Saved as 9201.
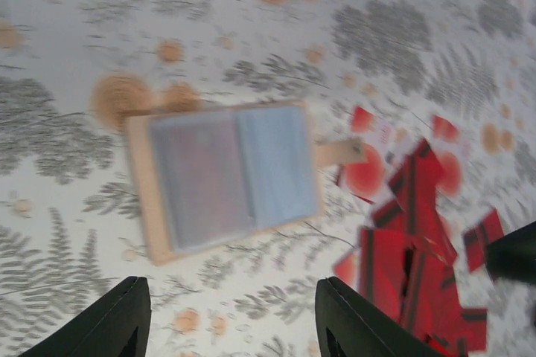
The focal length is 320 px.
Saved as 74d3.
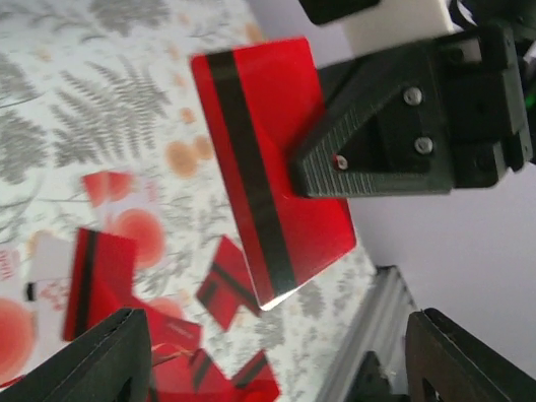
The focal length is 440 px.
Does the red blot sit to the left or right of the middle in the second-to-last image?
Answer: Right
